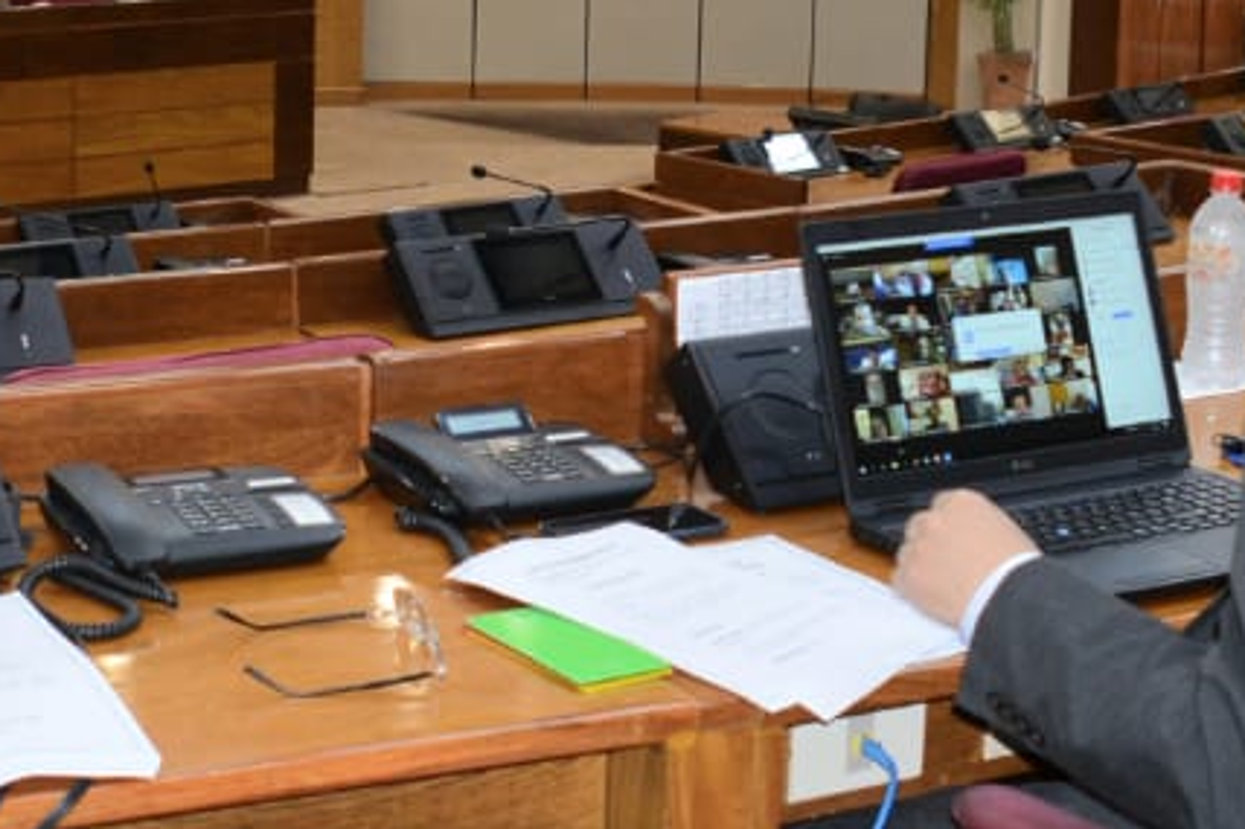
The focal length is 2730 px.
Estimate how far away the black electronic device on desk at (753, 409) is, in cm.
311.5
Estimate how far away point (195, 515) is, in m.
2.848
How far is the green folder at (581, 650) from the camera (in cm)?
258.4
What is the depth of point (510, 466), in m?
3.049
